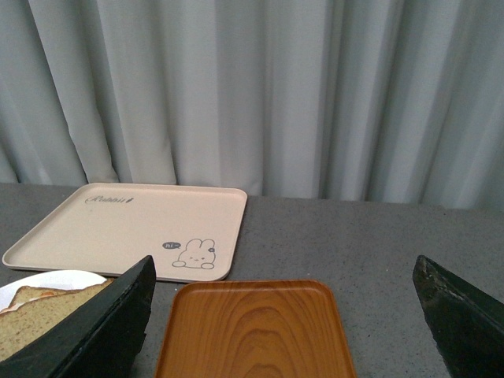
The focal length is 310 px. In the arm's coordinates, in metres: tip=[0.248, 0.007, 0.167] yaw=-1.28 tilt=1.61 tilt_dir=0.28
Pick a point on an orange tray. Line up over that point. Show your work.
Orange tray: pixel (231, 328)
Spot straight below the gripper: below the picture
Error right in the picture ≈ -0.042 m
Error up in the picture ≈ 0.199 m
Picture right, in the arm's axes = (cos(yaw), sin(yaw)) = (cos(-1.28), sin(-1.28)) = (0.287, -0.958)
Picture up, in the arm's axes = (-sin(yaw), cos(yaw)) = (0.958, 0.287)
Move = error right × picture right + error up × picture up = -0.042 × (0.287, -0.958) + 0.199 × (0.958, 0.287) = (0.179, 0.097) m
New position = tip + move = (0.248, 0.007) + (0.179, 0.097) = (0.427, 0.104) m
Length of the move = √(0.179² + 0.097²) = 0.204 m
Lined up before the move (within 0.02 m)? 0.204 ≥ 0.02, so no
